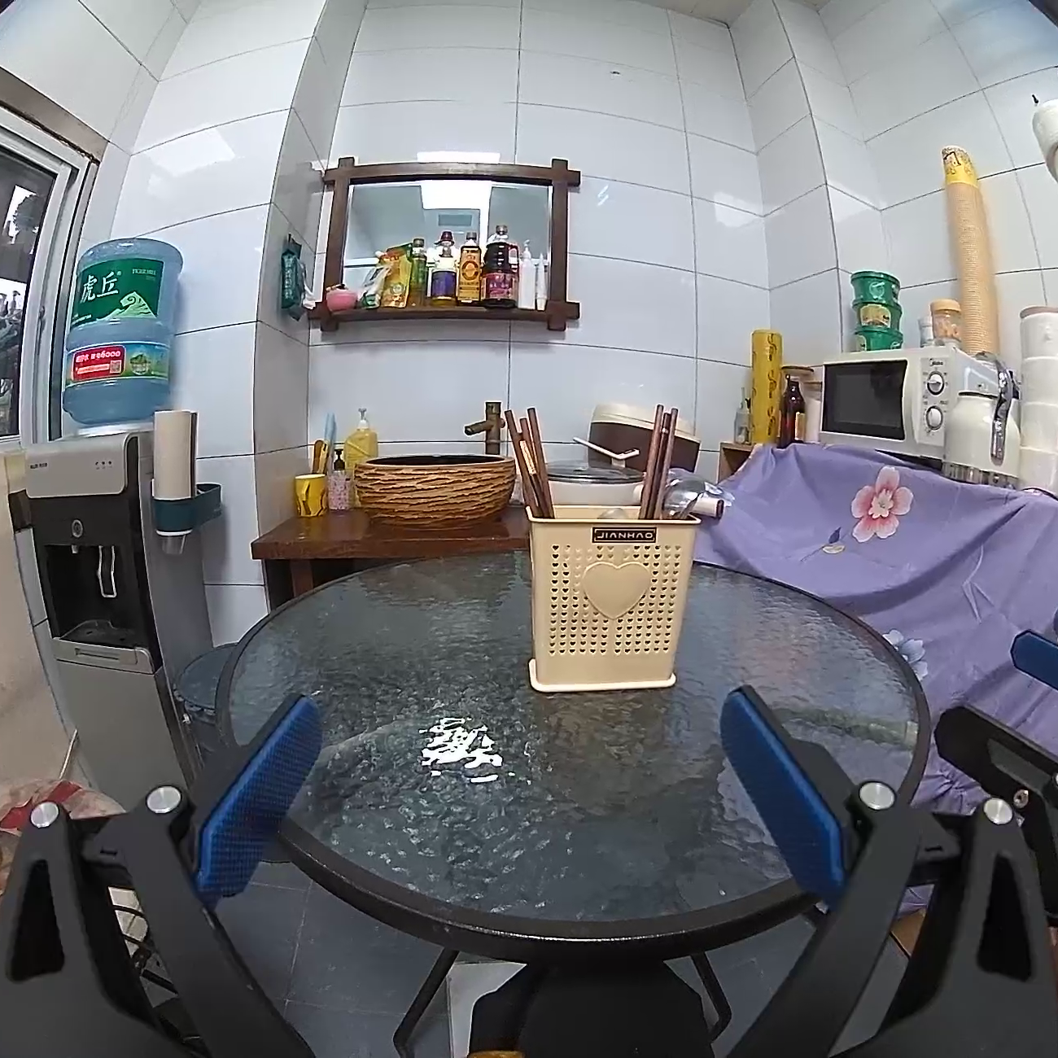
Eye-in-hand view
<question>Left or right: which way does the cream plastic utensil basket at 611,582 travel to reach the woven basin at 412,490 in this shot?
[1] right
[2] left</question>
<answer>2</answer>
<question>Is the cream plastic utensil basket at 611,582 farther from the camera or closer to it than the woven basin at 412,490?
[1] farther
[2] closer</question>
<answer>2</answer>
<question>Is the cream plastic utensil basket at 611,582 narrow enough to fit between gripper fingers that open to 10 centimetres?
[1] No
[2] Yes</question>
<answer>1</answer>
